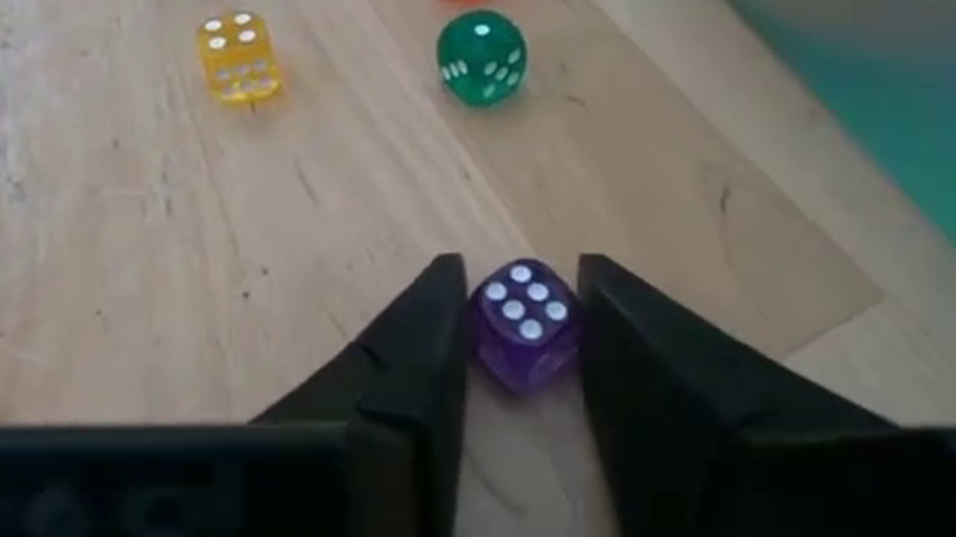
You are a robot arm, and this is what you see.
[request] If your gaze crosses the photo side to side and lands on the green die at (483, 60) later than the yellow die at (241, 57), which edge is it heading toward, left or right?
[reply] right
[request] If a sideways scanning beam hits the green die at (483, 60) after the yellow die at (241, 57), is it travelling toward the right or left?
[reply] right
